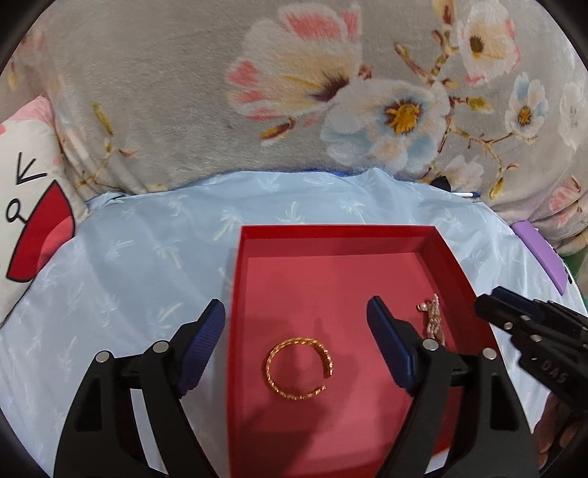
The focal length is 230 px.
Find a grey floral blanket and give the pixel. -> <183, 91>
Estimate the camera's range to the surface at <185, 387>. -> 6.1 centimeters
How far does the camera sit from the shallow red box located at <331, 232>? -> 24.8 centimeters
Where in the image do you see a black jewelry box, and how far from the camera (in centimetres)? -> This photo doesn't show any black jewelry box.
